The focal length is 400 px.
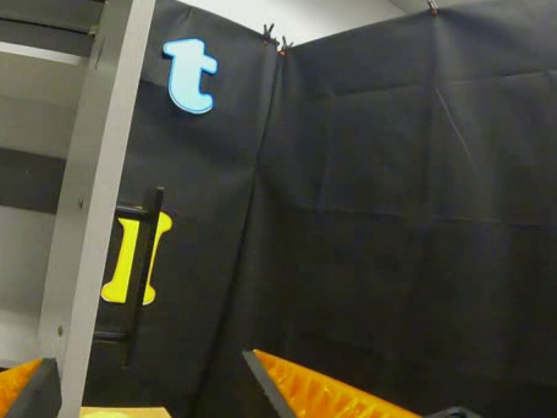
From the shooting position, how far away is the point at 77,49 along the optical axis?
0.64 metres

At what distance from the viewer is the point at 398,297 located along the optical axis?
0.84 meters

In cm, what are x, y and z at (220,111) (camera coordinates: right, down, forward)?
(-17.2, -34.3, 117.7)

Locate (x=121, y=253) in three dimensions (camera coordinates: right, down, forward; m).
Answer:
(-0.408, 0.139, 0.963)

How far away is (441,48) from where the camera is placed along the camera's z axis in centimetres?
87.6

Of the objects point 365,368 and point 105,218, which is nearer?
point 105,218

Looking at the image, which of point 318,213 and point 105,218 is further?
point 318,213

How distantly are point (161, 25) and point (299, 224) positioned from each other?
0.81 m

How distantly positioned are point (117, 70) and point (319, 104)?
999 millimetres

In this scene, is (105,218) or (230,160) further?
(230,160)

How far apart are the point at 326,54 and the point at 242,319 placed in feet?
3.15

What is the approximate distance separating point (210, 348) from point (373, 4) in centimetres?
238.9

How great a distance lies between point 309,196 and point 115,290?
0.61 m

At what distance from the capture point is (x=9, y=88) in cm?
51.4

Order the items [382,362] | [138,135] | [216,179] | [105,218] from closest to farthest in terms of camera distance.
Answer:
[105,218] → [382,362] → [138,135] → [216,179]

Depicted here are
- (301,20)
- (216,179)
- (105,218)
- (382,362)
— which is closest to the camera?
(105,218)

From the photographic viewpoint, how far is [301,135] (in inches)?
45.89

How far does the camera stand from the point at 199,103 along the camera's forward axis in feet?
3.68

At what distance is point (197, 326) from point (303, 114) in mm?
808

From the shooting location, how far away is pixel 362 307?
2.948 feet

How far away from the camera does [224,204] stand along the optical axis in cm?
118.8

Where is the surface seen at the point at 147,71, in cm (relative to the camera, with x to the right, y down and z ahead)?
(-36.3, -45.8, 102.6)

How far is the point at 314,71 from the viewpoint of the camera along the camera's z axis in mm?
1179
